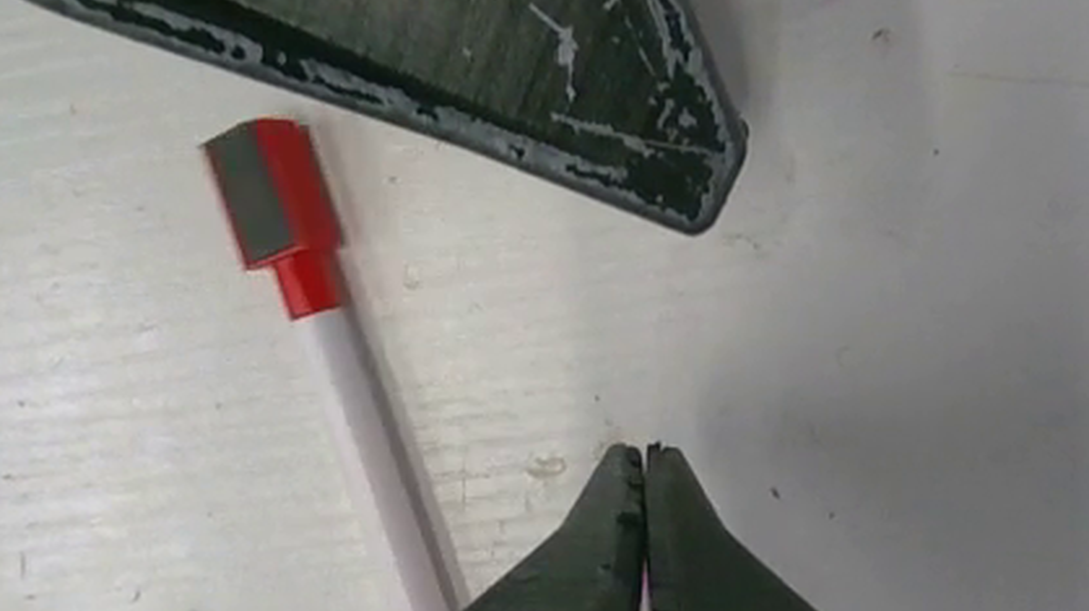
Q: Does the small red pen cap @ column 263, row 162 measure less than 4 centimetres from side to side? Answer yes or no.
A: yes
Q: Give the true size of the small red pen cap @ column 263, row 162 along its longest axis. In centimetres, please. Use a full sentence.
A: The overall length of the small red pen cap @ column 263, row 162 works out to 3.4 centimetres.
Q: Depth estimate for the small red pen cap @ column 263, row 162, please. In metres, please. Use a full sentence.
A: The small red pen cap @ column 263, row 162 is at a depth of 0.174 metres.
